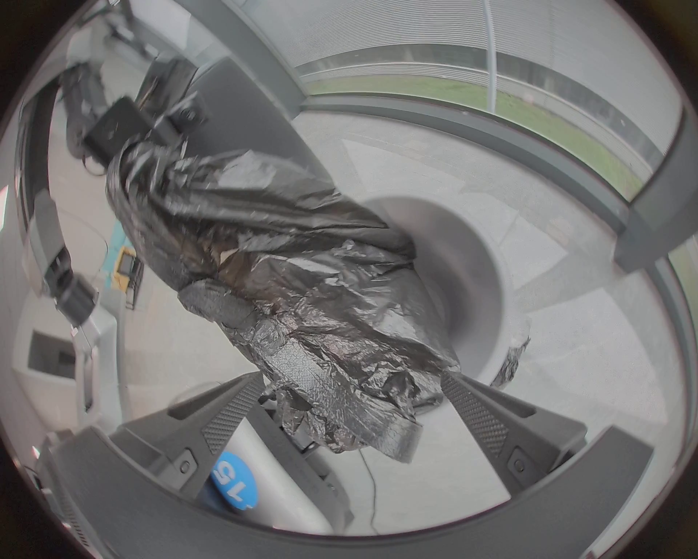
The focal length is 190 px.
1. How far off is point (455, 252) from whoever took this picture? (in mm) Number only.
182
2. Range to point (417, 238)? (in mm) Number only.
217
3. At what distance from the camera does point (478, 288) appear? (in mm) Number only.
162
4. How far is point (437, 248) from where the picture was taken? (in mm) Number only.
204
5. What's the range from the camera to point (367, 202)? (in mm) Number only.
196
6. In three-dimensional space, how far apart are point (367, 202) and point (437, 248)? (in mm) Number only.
96
